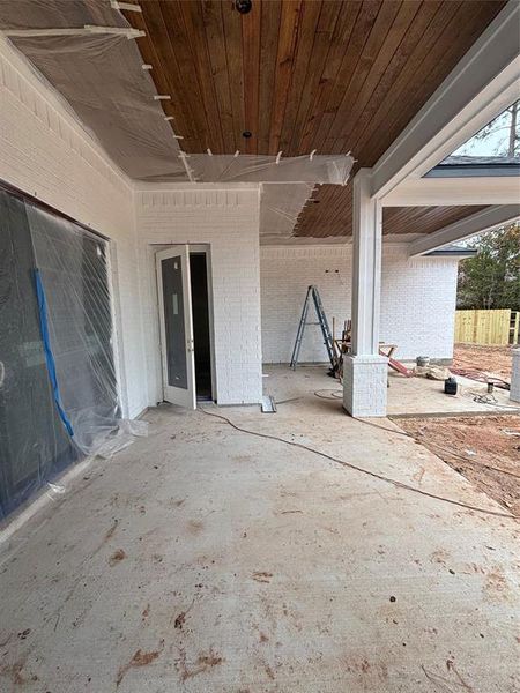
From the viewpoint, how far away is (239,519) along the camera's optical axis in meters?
2.04

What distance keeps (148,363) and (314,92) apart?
359 centimetres

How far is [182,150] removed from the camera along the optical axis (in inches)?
124

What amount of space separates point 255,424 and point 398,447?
1.56 meters

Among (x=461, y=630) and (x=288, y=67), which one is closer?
(x=461, y=630)

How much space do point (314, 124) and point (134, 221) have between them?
2.60m

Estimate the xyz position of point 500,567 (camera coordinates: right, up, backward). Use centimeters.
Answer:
(127, -116, -162)

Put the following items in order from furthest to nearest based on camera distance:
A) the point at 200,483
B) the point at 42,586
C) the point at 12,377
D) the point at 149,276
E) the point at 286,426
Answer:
1. the point at 149,276
2. the point at 286,426
3. the point at 200,483
4. the point at 12,377
5. the point at 42,586

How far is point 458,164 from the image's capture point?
340 centimetres

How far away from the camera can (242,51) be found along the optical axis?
2.03 meters

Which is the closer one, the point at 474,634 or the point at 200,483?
the point at 474,634

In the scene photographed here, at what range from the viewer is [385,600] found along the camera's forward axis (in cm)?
146

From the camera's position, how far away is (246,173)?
3621mm

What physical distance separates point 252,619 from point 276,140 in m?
3.61

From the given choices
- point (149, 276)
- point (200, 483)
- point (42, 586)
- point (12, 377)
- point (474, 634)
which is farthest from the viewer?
point (149, 276)

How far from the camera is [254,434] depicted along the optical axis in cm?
340

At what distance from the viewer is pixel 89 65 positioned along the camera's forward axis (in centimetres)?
203

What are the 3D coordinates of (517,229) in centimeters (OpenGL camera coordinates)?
(1089, 497, -1307)

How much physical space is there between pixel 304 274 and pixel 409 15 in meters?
5.83

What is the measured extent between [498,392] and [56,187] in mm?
6518

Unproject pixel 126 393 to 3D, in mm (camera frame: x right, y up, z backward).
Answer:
(-1600, -561, -3699)

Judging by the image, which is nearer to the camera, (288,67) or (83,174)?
(288,67)

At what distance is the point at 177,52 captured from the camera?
202 cm
